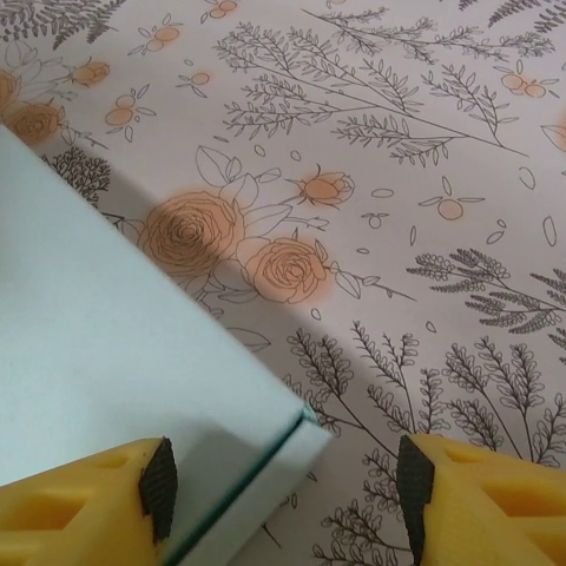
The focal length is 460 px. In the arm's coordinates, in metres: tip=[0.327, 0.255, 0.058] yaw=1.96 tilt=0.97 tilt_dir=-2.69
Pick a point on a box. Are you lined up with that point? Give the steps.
Box: pixel (56, 331)
Spot straight below the gripper: (300, 484)
Offset right in the picture ≈ -0.057 m
Offset up in the picture ≈ 0.031 m
Picture right, in the arm's axes = (cos(yaw), sin(yaw)) = (cos(1.96), sin(1.96)) = (-0.379, 0.925)
Picture up, in the arm's axes = (-sin(yaw), cos(yaw)) = (-0.925, -0.379)
Move = offset right × picture right + offset up × picture up = -0.057 × (-0.379, 0.925) + 0.031 × (-0.925, -0.379) = (-0.007, -0.064) m
New position = tip + move = (0.327, 0.255) + (-0.007, -0.064) = (0.320, 0.191) m
Distance to move = √((-0.007)² + (-0.064)²) = 0.064 m
Lined up (within 0.02 m)? 0.064 ≥ 0.02, so no
